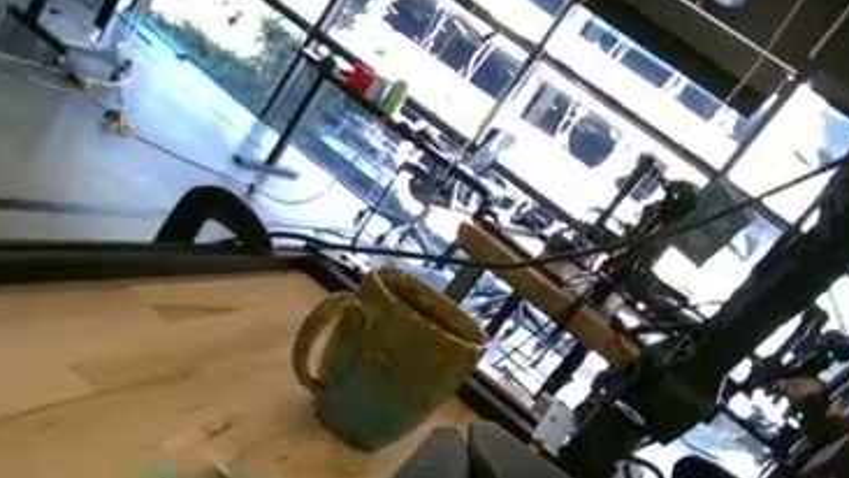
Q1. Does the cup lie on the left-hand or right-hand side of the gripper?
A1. left

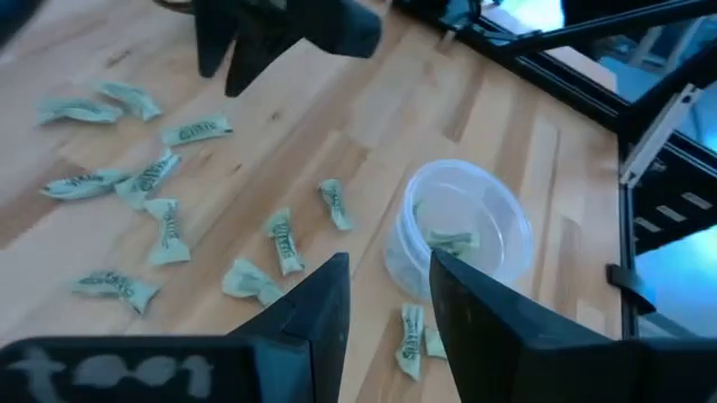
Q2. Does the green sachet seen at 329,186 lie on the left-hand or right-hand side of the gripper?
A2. left

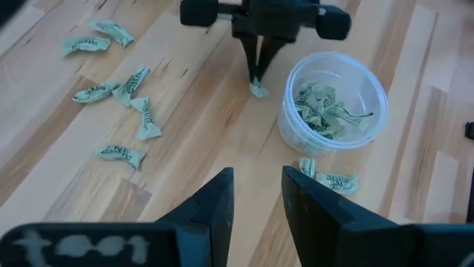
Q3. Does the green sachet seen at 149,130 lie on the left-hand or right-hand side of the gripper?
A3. left

